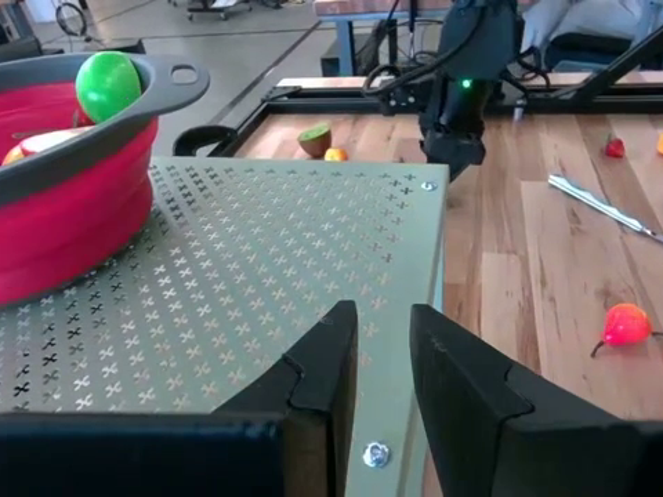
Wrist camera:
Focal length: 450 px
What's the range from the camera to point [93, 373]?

18.7 cm

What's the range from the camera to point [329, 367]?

7.1 cm

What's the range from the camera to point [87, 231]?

21.8 cm

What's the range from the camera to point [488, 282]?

41.6 cm

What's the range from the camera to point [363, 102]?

75.7 cm

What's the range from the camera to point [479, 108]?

44.4 cm

